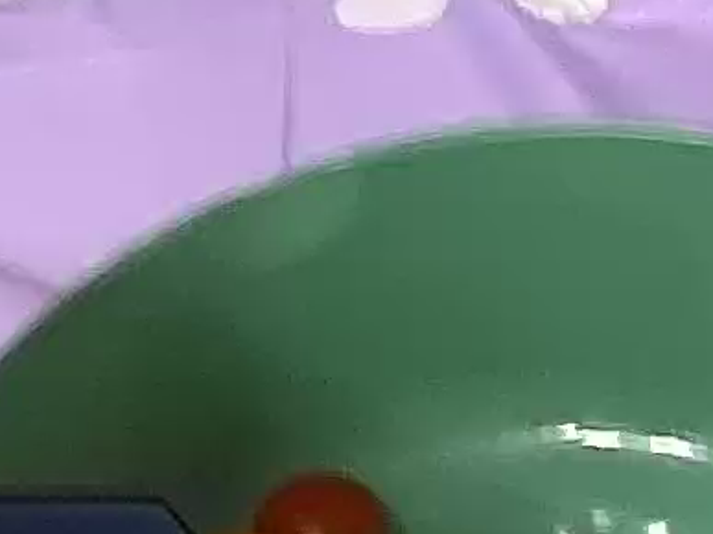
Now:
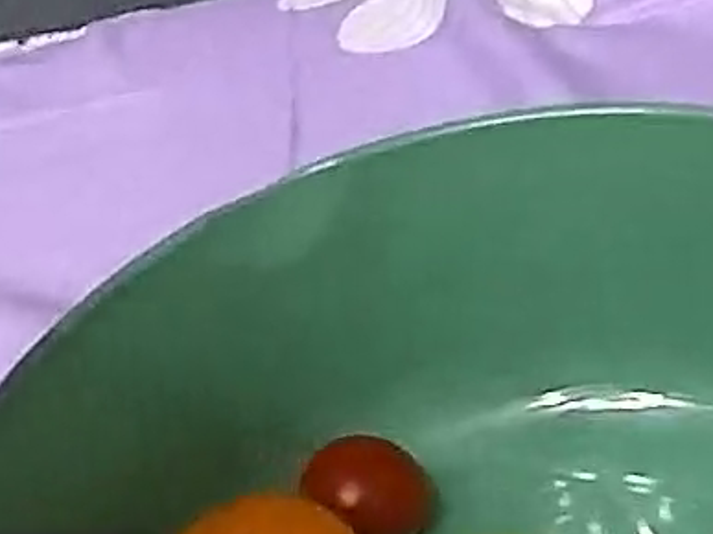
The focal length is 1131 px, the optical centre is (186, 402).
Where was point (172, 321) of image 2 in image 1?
[164, 320]
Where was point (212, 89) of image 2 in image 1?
[202, 55]
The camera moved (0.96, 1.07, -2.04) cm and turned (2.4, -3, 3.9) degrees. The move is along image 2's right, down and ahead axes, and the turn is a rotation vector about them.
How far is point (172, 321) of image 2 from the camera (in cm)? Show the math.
In image 1: (164, 320)
Lens distortion: small
Corrected for the turn = (164, 320) rotated by (-2.4, 3, -3.9) degrees = (219, 367)
Parallax in x = 219 - 172 = 47 px
Pixels from centre = 219 - 186 = 33 px
Depth = (focal length * move right - pixels from centre * move ahead) / parallax = (1131 * 0.96 - 33 * (-2.04)) / 47 = (1085.76 - (-67.32)) / 47 = 1153.08 / 47 = 24.5 cm
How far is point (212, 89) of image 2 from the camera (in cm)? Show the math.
In image 1: (202, 55)
Lens distortion: too large to triangulate
Estimated depth: about 47.6 cm
